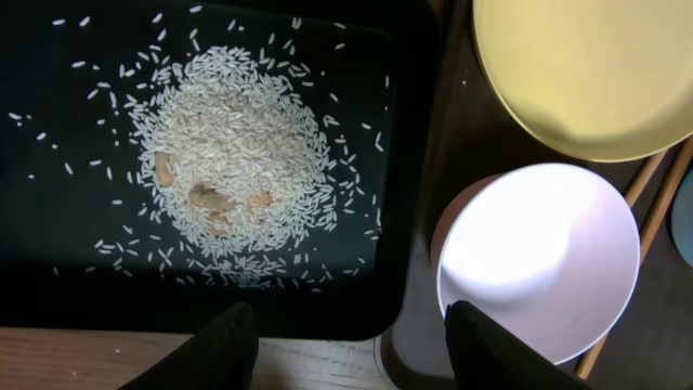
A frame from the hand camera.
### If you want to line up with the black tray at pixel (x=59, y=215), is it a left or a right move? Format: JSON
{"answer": "left"}

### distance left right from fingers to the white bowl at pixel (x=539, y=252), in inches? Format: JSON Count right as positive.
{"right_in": 5.1}

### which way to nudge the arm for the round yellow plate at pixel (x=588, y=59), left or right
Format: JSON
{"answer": "right"}

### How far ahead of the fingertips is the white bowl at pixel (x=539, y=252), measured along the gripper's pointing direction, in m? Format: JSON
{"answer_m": 0.126}

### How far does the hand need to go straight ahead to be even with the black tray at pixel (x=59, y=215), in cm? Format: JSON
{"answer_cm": 10.6}

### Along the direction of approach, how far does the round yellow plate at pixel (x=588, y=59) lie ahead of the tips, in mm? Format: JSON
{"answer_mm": 168}

